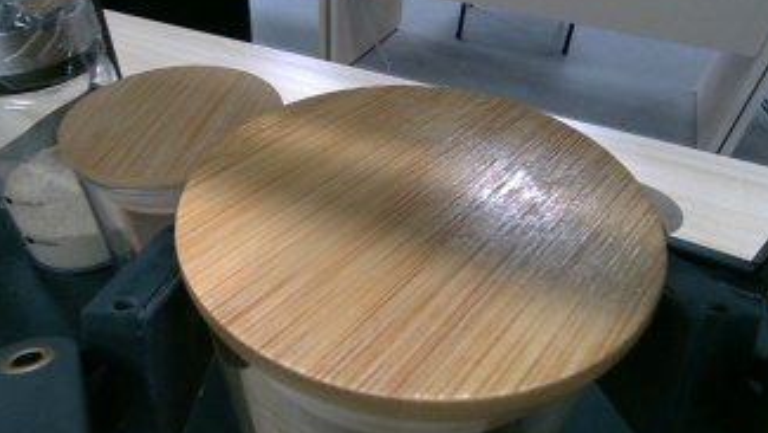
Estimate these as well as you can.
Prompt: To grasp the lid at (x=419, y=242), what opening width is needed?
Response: 5.4 centimeters

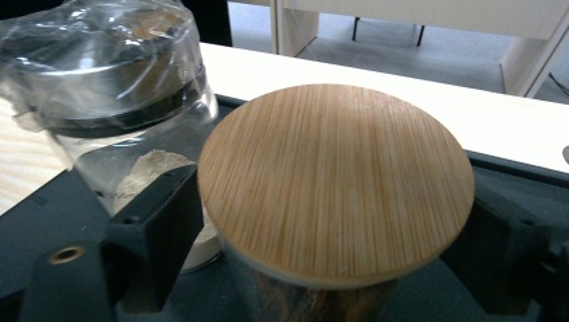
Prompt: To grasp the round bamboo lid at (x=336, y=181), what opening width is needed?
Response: 5.6 centimeters

